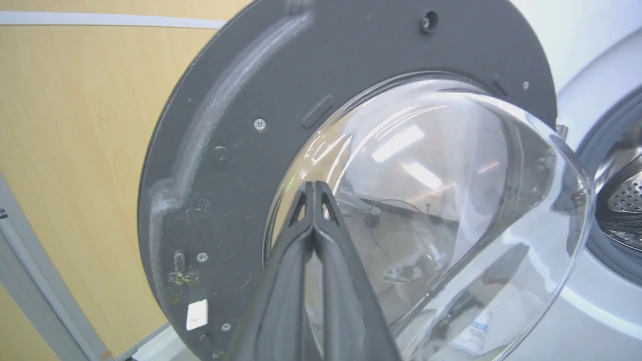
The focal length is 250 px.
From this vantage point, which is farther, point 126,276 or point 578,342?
point 126,276

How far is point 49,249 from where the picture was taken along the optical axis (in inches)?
18.21

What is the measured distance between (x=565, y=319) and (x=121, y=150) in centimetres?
92.6

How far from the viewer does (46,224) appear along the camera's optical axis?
17.87 inches

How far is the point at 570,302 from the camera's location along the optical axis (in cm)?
37.1

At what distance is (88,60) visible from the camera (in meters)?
0.458

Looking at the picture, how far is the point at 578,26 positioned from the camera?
0.268m

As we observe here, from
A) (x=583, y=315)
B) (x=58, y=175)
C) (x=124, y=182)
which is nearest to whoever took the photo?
(x=583, y=315)

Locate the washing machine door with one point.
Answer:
(401,145)

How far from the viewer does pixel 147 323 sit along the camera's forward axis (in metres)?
0.639

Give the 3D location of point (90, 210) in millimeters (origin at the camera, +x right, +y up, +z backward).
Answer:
(-490, -77, -510)

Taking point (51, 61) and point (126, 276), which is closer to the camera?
point (51, 61)

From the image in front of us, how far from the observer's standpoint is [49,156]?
44.3cm

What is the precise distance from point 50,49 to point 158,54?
0.180m

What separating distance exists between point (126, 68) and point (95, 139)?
0.540 feet

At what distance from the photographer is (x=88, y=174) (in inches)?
19.55

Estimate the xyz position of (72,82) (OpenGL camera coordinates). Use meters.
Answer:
(-0.477, 0.179, -0.451)

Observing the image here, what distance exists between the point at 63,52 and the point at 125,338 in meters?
0.675
